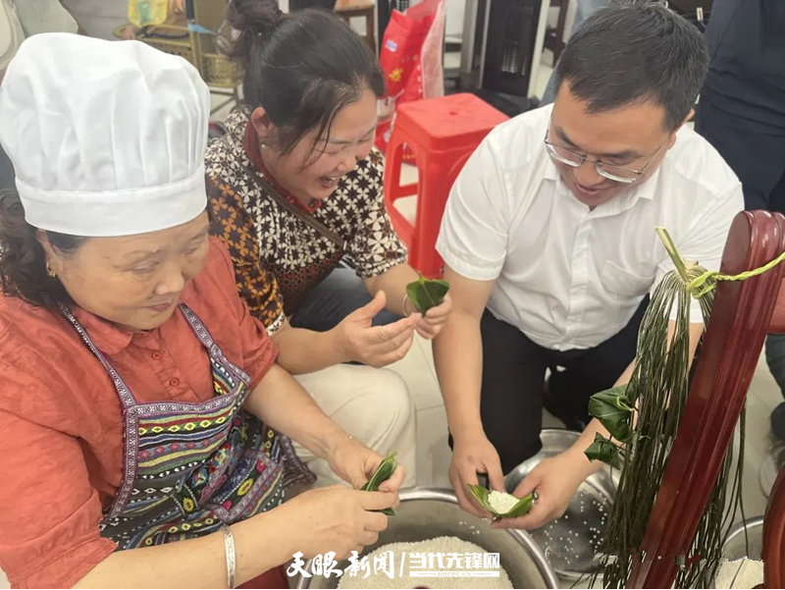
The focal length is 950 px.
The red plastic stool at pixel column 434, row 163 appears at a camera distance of 2.07 m.
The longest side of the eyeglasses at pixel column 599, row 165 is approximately 0.13 m.
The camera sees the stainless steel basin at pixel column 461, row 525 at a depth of 1.40 m.
